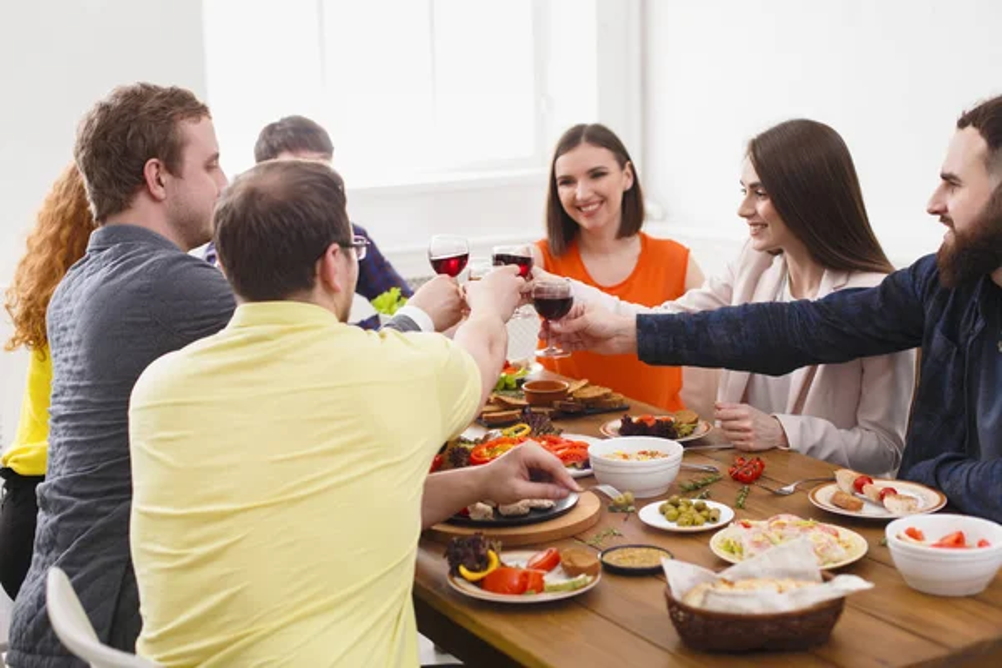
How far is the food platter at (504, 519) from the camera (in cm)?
222.3
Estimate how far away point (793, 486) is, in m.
2.386
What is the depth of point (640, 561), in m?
2.051
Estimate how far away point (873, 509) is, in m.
2.240
